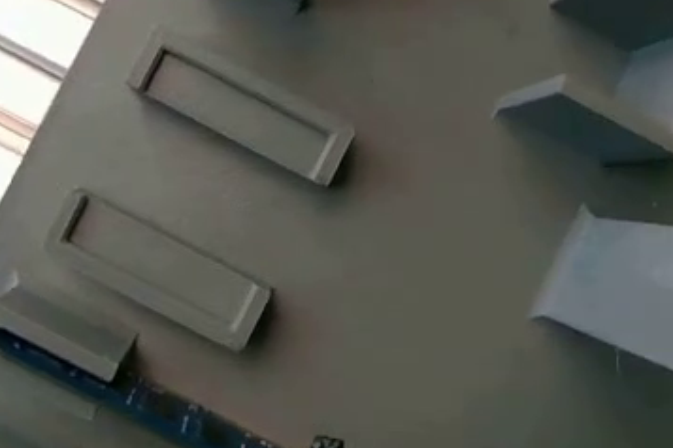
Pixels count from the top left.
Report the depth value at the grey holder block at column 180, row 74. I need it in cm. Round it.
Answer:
19 centimeters.
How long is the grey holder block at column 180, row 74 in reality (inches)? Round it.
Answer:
About 2 inches, I think.
